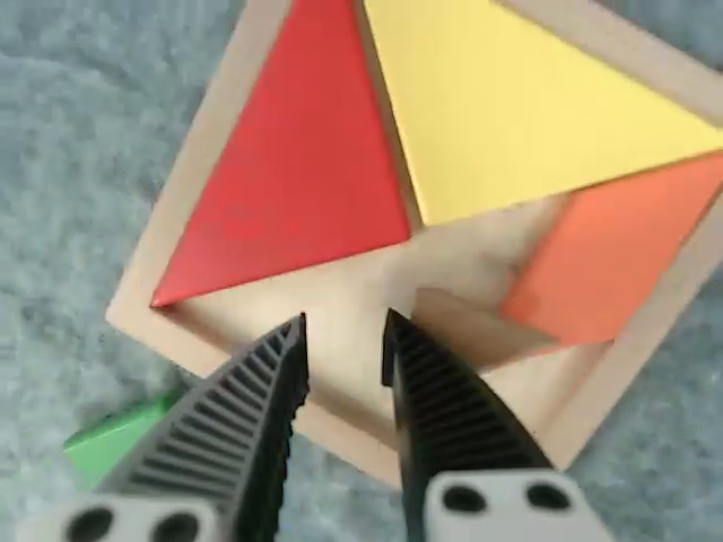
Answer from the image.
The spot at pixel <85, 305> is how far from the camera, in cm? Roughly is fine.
14 centimetres from the camera.

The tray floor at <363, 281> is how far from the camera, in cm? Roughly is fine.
Roughly 12 centimetres.

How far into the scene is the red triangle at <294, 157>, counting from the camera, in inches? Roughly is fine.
Somewhere near 5 inches.

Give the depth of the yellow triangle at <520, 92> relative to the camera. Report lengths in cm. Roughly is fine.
It's about 11 centimetres away.

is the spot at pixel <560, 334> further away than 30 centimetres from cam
No

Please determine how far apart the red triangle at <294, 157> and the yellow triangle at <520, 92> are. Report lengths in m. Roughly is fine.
Around 0.05 metres.

